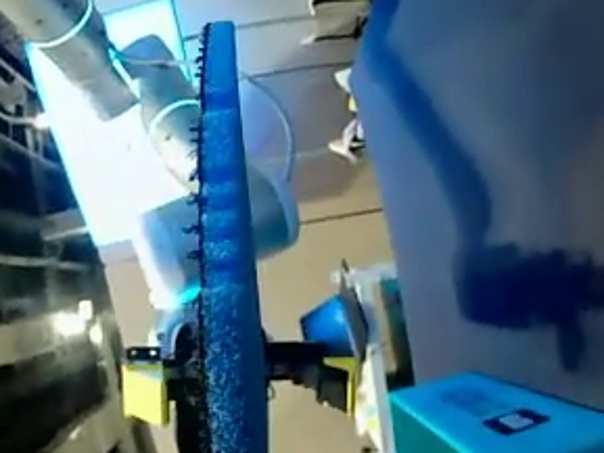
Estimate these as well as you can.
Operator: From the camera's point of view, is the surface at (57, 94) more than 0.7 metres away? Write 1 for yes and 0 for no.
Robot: 1
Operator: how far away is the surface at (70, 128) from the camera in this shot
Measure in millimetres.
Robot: 1708 millimetres
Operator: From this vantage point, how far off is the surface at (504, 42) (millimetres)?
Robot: 398 millimetres
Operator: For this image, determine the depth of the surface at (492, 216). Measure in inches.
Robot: 20.0 inches
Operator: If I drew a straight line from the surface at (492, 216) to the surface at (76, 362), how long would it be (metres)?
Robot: 5.651 metres
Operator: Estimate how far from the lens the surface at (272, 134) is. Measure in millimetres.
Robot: 2155 millimetres
